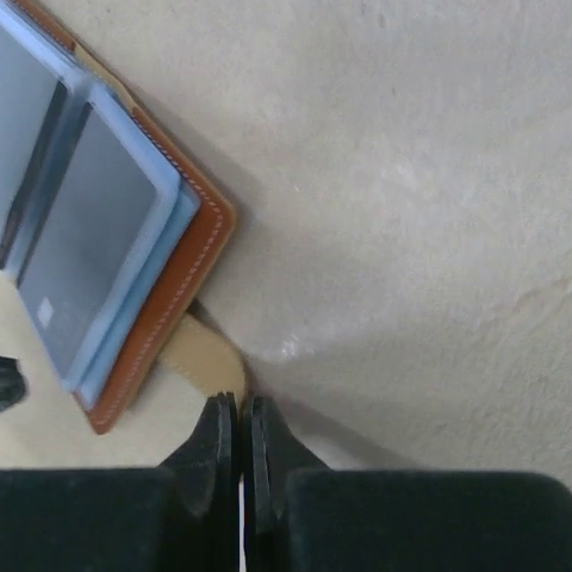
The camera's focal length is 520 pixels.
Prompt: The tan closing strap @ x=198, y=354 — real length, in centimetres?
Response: 3.1 cm

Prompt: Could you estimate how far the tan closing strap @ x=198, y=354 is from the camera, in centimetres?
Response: 17.1 cm

